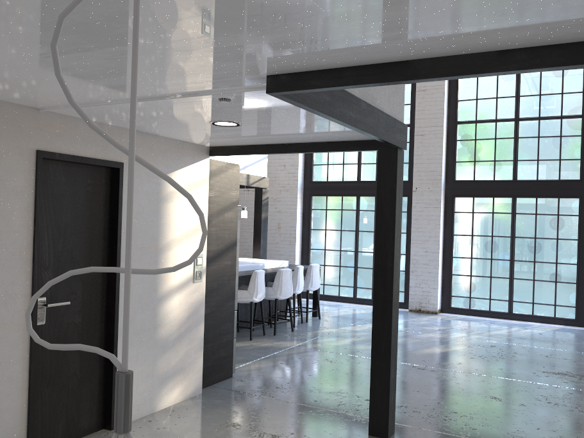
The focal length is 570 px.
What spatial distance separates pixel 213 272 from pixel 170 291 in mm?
723

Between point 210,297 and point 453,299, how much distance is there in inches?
258

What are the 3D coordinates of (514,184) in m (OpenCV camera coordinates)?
(4.00, -0.62, 10.20)

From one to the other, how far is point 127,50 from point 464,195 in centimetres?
916

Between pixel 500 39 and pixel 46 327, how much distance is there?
3290 mm

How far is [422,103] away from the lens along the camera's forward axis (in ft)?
35.3

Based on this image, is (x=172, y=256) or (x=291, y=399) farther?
(x=291, y=399)

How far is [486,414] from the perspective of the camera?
16.1ft

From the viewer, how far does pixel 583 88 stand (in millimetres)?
9711

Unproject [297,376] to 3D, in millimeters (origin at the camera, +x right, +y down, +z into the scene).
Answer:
(54, 1650, 5956)

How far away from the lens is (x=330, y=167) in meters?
12.0

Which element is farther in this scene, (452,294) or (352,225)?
(352,225)

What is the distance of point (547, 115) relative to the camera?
32.9 feet

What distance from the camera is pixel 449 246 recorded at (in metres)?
10.7

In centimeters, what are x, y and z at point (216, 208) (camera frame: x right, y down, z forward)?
(-73, -11, 552)

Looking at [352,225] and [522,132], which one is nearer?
[522,132]

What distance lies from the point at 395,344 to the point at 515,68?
2695mm

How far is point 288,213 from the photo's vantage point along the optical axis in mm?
12101

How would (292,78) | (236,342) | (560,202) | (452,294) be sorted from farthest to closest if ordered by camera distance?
(452,294) > (560,202) > (236,342) > (292,78)

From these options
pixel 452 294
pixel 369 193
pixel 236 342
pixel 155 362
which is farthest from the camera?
pixel 369 193

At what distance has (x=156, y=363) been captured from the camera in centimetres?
470

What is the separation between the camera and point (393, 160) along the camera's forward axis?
14.1 feet

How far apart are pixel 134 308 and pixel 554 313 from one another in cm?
801
